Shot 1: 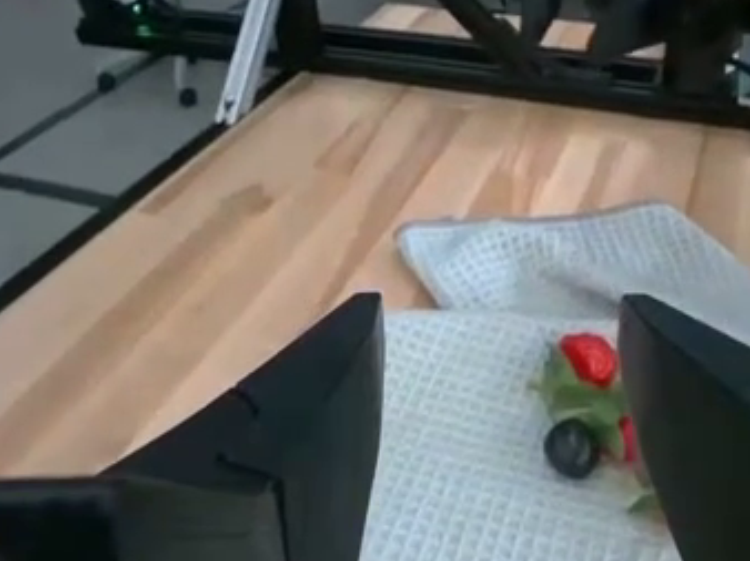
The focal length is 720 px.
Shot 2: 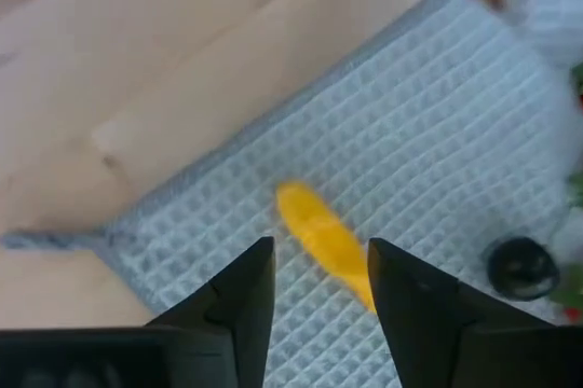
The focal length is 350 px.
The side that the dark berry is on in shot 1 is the right.
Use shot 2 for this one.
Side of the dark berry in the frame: right.
